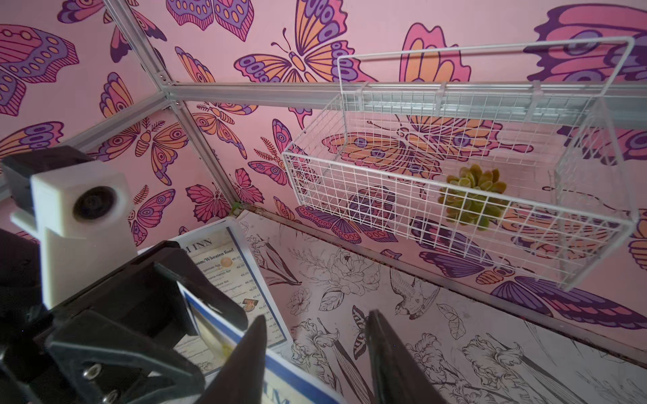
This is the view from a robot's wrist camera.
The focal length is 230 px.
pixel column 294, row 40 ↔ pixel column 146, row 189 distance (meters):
0.55
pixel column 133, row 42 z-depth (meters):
0.52
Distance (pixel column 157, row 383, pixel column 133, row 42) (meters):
0.68
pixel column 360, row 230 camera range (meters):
0.60
